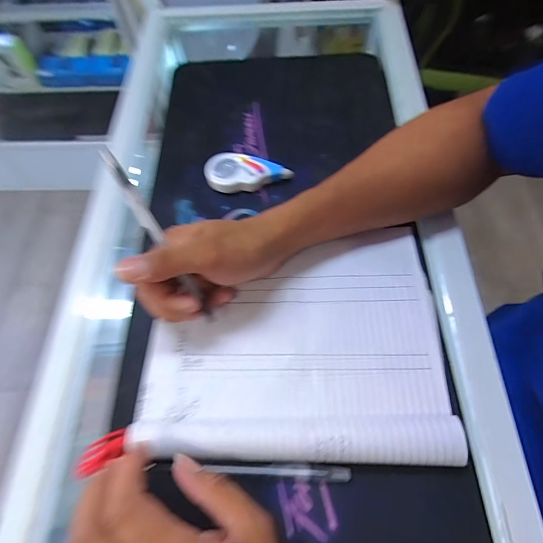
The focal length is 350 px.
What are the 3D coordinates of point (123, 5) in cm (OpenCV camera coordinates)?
(-37.9, -68.3, 89.3)

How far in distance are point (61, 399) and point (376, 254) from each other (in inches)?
12.62

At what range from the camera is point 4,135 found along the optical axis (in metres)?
1.334

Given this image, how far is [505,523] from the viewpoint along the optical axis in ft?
0.830

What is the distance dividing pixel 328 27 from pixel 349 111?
0.213m

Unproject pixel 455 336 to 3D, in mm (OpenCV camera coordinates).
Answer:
(167, 59, 317)

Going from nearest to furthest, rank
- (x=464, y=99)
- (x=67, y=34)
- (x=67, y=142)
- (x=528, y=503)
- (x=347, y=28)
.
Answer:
(x=528, y=503) → (x=464, y=99) → (x=347, y=28) → (x=67, y=34) → (x=67, y=142)

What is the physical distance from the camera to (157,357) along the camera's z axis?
0.303 meters

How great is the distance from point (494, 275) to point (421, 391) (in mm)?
1449

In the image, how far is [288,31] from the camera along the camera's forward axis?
56.5 centimetres

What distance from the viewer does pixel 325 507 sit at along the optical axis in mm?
263

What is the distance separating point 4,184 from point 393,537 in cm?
182.7

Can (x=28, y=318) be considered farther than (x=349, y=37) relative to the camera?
Yes

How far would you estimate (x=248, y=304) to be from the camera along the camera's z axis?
326 mm

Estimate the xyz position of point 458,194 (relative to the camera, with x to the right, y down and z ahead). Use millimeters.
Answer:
(178, -73, 330)

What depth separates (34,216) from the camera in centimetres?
157.9

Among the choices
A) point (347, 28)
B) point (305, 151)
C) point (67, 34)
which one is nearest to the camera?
point (305, 151)

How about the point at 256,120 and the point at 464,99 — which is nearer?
the point at 464,99

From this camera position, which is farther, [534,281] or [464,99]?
[534,281]

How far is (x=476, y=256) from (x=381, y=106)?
1.230 metres

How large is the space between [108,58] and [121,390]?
4.124ft

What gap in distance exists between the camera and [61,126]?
137.6cm

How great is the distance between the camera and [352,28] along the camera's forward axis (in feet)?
1.797
